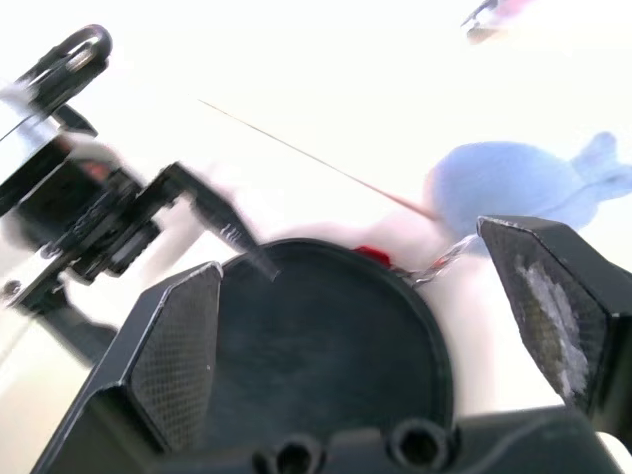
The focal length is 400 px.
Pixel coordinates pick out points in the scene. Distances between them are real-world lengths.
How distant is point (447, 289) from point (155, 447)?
209 millimetres

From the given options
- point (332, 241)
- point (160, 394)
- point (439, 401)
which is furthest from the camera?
point (332, 241)

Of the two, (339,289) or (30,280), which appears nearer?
(30,280)

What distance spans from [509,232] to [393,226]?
18.7cm

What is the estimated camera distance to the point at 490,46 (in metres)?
0.350

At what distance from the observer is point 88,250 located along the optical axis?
0.165 m

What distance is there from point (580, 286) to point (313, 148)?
0.273m

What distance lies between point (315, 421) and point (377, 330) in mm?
60

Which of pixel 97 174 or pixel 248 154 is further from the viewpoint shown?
pixel 248 154

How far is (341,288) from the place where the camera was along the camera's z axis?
24.0 cm

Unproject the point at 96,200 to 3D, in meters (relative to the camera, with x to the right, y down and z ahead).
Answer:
(-0.089, -0.015, 0.158)

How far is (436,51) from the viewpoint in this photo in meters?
0.368

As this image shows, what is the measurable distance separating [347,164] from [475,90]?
0.135 meters

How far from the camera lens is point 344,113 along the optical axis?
1.111 ft

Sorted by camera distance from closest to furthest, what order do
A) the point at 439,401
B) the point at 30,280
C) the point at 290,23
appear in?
1. the point at 30,280
2. the point at 439,401
3. the point at 290,23

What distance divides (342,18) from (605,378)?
0.431m

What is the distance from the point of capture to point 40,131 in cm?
13.7

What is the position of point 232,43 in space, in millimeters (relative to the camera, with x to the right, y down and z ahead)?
(-87, -201, 406)

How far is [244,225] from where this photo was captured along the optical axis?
20.2cm

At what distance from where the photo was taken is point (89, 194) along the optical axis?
15.6cm

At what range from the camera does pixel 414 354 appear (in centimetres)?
21.6

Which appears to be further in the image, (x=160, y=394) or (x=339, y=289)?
(x=339, y=289)

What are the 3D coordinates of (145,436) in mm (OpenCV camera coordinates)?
(-28, 33, 64)
